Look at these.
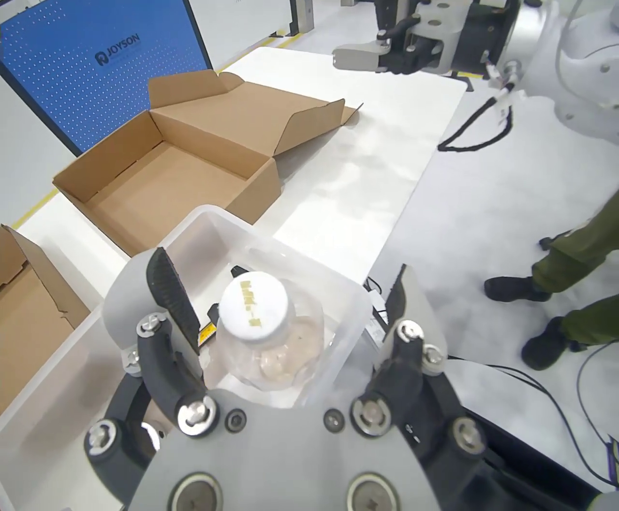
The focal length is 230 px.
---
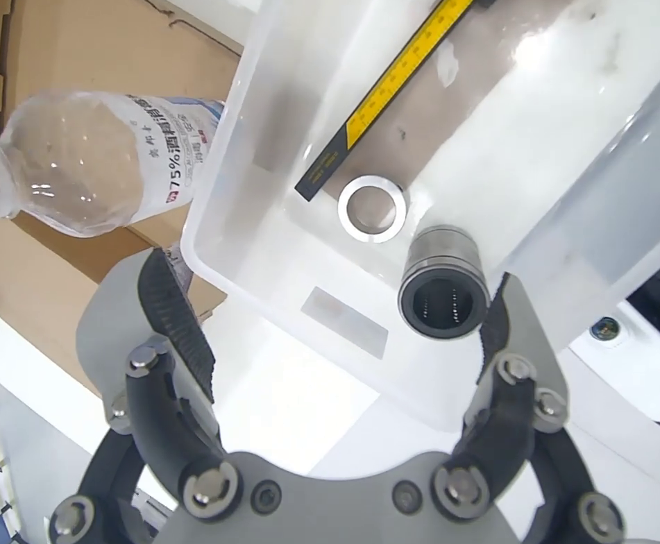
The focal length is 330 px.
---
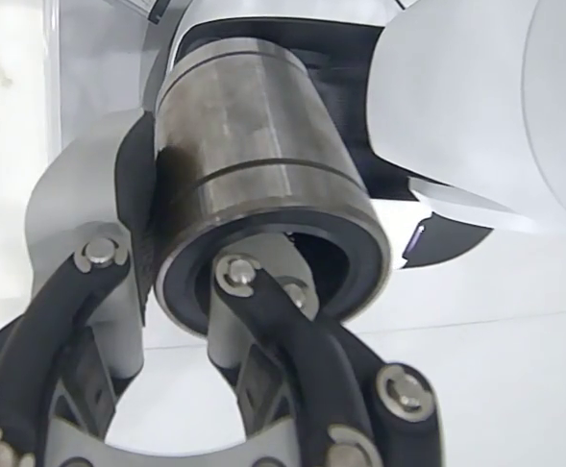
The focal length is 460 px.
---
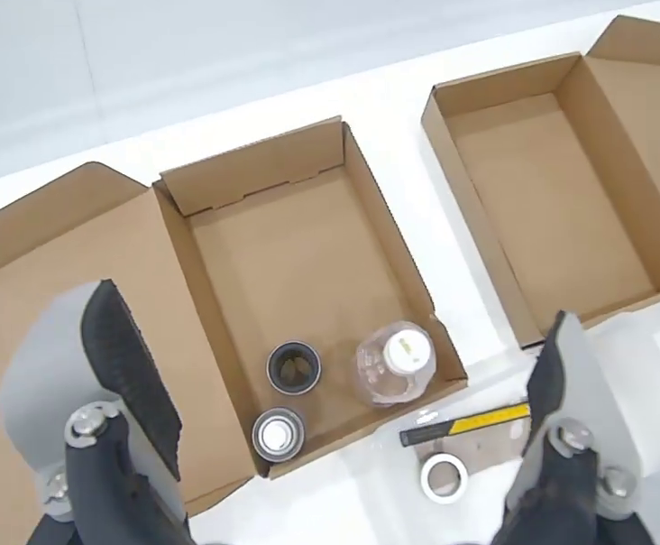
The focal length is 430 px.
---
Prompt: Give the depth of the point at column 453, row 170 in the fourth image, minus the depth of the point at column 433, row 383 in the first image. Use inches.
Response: 17.0 inches

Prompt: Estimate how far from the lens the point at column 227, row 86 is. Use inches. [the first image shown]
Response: ~21.5 inches

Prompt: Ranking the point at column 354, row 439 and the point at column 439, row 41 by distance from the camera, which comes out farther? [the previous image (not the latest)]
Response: The point at column 439, row 41

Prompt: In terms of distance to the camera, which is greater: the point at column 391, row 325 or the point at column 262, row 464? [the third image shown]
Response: The point at column 391, row 325

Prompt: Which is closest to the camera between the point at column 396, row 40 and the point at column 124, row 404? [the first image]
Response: The point at column 124, row 404

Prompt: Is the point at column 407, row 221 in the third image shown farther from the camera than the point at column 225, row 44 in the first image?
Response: No

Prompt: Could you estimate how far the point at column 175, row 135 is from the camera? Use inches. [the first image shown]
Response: ~17.2 inches

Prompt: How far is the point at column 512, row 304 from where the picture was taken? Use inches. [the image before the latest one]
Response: ~61.0 inches

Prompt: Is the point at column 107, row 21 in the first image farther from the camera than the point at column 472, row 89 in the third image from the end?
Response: Yes

